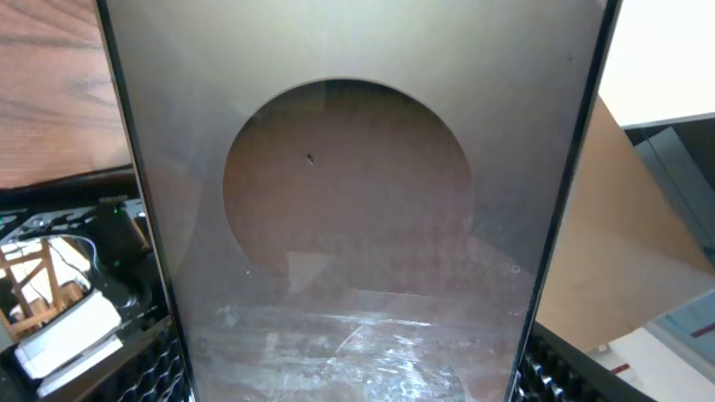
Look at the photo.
Pick the nearer of point (673, 389) and point (393, 95). It's point (393, 95).
Let me know the depth of point (376, 356). Close to 0.086 m.
How far away does point (503, 309) sit from the point where this was shot? Its depth is about 0.080 m.
